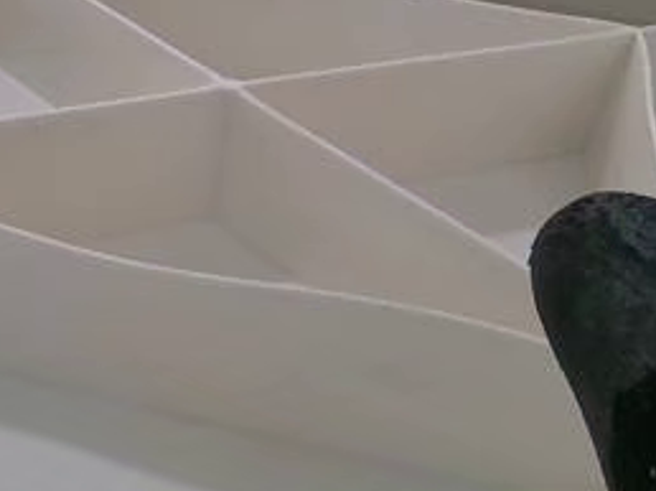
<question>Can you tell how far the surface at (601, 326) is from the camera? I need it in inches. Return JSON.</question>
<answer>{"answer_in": 3.7}</answer>
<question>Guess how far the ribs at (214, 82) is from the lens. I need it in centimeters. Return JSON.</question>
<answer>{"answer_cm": 21.0}</answer>
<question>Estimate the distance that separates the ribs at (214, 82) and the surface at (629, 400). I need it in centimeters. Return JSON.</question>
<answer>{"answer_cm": 13.6}</answer>
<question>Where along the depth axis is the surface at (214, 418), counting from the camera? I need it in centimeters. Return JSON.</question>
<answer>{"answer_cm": 18.9}</answer>
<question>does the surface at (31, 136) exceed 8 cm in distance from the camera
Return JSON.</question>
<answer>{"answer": true}</answer>
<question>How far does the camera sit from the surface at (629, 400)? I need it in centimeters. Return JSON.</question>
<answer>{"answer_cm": 9.1}</answer>
